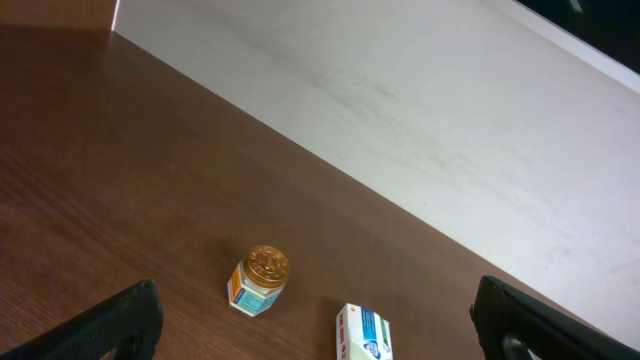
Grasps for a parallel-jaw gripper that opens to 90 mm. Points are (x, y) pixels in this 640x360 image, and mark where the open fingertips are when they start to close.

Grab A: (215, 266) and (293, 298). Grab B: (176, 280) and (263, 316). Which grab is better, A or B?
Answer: A

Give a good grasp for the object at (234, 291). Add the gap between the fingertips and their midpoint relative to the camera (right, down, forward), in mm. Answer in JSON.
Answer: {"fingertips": [[224, 266], [286, 301]], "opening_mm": 64, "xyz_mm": [-59, 92, 290]}

